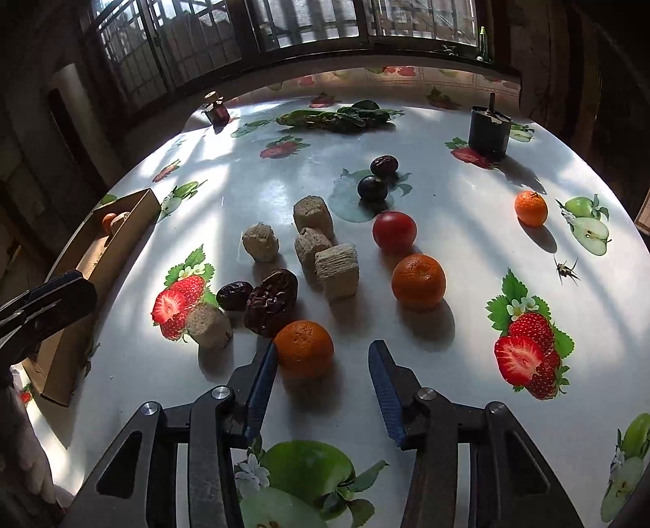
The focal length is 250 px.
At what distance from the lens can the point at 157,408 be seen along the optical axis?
63mm

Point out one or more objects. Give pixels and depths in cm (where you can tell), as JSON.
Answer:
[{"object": "red tomato", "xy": [394, 230], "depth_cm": 15.9}, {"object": "orange mandarin", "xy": [304, 348], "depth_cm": 11.5}, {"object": "dark plum", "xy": [372, 188], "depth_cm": 20.1}, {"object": "black pot", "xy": [488, 131], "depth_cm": 21.8}, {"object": "insect", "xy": [566, 268]}]

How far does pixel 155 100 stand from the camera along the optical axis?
1141 millimetres

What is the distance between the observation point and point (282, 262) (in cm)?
18.8

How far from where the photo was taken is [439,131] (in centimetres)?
29.9

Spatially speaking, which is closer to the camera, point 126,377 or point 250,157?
point 126,377

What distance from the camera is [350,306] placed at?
157mm

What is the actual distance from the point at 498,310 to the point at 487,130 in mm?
245

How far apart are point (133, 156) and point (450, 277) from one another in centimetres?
227.9

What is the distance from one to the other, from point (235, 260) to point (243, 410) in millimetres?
148

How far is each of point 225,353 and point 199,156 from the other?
0.41 m

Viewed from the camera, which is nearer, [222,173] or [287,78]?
[222,173]

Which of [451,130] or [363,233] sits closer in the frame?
[363,233]

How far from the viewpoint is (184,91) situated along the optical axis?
41.98 inches

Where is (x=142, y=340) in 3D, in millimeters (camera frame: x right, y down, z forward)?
(-151, 51, 167)

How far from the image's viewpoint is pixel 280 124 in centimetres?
37.7

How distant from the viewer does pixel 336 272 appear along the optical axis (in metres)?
0.14

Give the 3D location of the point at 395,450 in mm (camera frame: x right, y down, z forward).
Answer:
(38, 87, 102)
